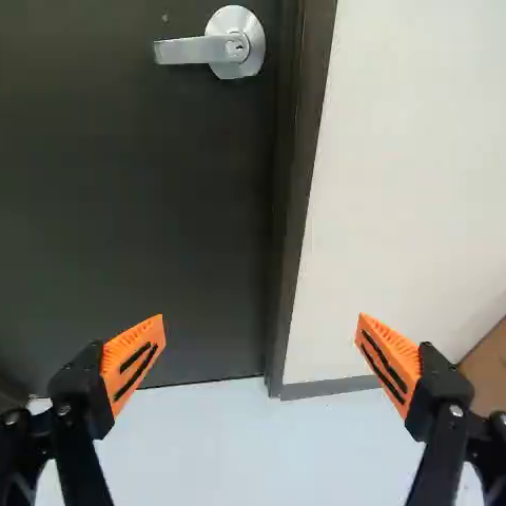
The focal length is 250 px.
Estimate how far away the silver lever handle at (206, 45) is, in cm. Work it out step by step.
Physical size ≈ 14.8 cm
Edge pixels: (154, 53), (265, 37)
Apparent size = √((265 − 154)² + (53 − 37)²) = 112 px
Distance = focal length × physical size / apparent size = 250 × 14.8 / 112 = 33.0 cm
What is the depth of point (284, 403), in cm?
90.6
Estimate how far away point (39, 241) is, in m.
0.53
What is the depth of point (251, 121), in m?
0.41
